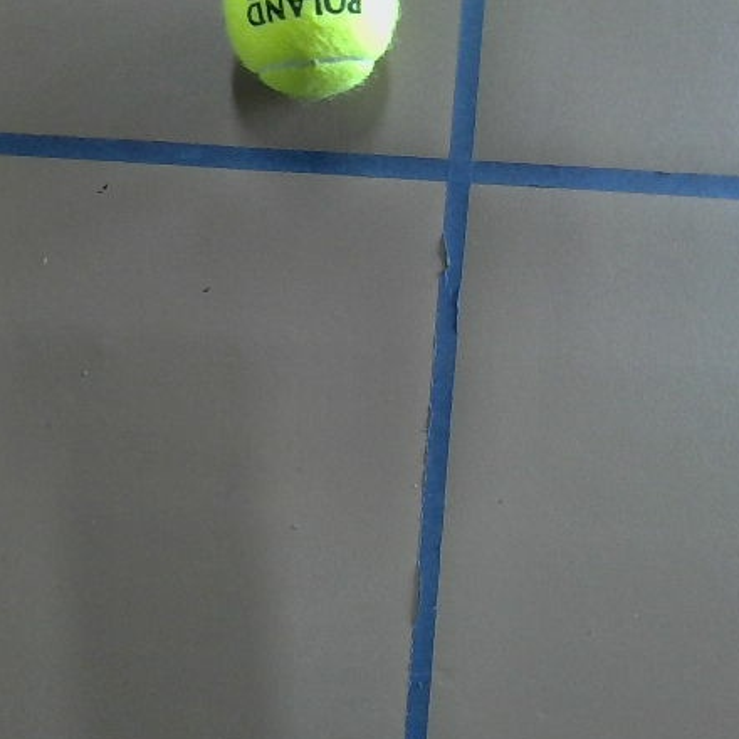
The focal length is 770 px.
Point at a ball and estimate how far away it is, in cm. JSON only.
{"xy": [313, 27], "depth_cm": 28.9}
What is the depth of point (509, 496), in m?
0.356
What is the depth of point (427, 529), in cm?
35.8
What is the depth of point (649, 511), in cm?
35.4
